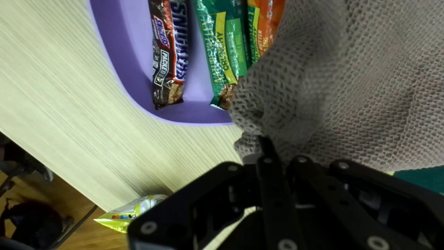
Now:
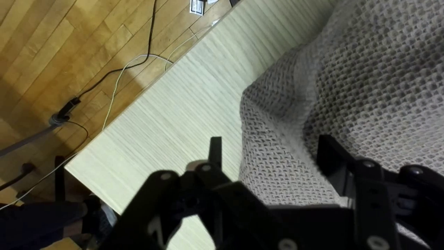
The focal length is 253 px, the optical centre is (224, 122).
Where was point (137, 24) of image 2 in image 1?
out of view
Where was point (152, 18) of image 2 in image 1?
out of view
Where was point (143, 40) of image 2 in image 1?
out of view
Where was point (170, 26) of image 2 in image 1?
out of view
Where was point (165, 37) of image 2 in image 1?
out of view
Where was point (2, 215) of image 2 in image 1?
out of view
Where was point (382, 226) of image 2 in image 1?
on the gripper
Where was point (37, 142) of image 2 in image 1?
out of view
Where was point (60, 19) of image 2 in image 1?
out of view
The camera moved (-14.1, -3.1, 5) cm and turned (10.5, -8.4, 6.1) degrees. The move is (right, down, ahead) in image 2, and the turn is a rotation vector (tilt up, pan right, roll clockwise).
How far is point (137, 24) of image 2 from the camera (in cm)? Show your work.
Match in image 1: out of view, so can't triangulate
Estimated depth ≈ 97.7 cm
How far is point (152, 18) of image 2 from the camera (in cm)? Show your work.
Match in image 1: out of view, so can't triangulate
Estimated depth ≈ 95.4 cm
